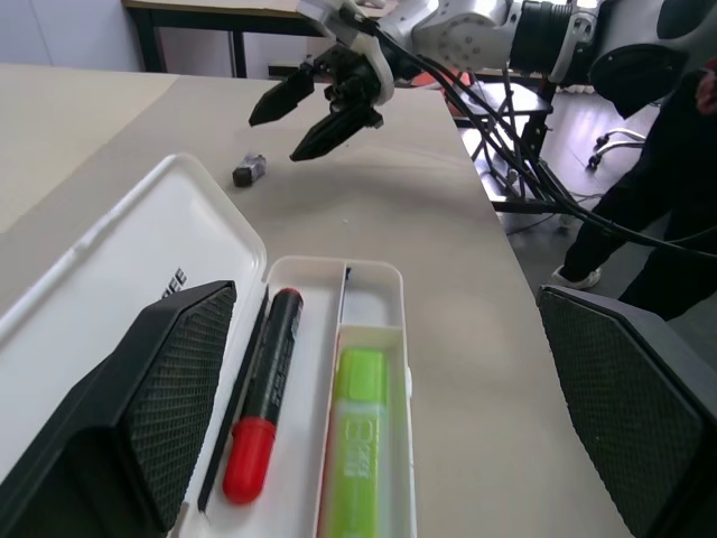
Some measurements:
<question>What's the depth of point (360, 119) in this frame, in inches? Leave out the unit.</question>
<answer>14.3</answer>
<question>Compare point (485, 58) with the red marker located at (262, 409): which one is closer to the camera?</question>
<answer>red marker located at (262, 409)</answer>
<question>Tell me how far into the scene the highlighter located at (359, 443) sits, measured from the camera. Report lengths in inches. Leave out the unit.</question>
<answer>7.1</answer>
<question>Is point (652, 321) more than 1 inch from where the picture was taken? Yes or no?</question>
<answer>yes</answer>
